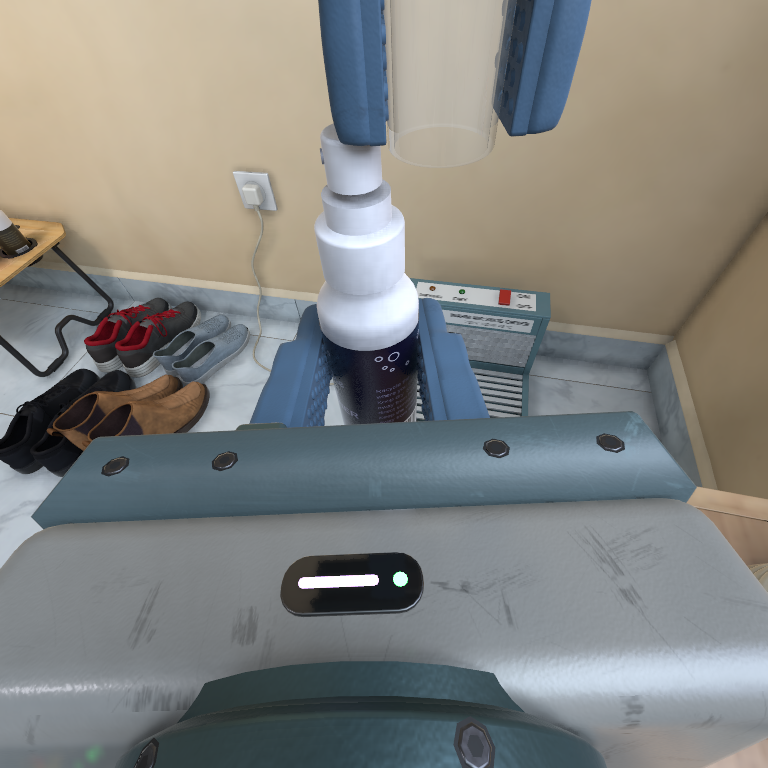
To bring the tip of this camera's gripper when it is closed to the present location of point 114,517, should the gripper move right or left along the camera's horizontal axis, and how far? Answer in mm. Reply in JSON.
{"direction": "left", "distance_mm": 41}

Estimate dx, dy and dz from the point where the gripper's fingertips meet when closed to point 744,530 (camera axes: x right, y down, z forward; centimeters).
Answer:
(23.0, 11.7, 8.2)

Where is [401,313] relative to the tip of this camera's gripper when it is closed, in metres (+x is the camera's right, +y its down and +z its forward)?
(0.010, 0.004, -0.045)

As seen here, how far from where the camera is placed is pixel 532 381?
1019 millimetres

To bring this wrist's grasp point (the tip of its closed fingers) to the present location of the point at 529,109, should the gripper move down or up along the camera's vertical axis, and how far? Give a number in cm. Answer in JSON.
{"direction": "up", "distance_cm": 2.9}

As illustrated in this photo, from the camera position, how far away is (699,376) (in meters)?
0.813

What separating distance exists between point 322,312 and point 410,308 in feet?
0.089

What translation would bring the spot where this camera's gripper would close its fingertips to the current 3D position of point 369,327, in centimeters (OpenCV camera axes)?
(0.0, 0.9, -4.7)

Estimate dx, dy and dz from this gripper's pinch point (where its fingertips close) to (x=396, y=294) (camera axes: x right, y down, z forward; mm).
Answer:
(8, -1, -47)

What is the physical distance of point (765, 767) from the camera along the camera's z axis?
0.593 ft

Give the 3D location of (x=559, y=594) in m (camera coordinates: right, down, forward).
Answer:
(0.023, 0.027, 0.050)

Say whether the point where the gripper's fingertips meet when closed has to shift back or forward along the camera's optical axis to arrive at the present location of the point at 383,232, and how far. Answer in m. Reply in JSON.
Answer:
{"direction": "back", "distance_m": 0.062}

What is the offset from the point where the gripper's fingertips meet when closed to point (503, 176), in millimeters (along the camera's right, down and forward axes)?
(233, -372, 586)

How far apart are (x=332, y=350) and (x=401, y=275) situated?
0.034 metres

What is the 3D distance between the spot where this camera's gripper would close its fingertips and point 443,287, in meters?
0.758

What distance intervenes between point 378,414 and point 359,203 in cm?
7.7

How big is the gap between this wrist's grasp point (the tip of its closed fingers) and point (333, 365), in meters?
0.035

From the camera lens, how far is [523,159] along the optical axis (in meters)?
0.718

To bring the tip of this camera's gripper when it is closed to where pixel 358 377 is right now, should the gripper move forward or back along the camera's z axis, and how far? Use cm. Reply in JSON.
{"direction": "back", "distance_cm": 3.0}

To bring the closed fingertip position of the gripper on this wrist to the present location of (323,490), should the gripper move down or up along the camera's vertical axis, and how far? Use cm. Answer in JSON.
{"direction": "down", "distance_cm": 4.3}
